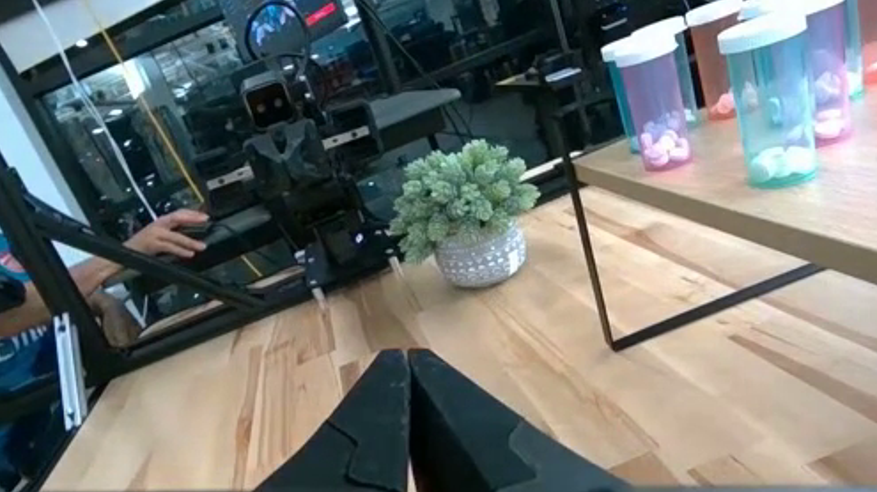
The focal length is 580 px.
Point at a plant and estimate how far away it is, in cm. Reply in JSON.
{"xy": [463, 199], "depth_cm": 54.0}
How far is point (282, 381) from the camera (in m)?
0.57
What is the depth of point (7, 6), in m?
3.15
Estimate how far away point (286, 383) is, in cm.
56.6
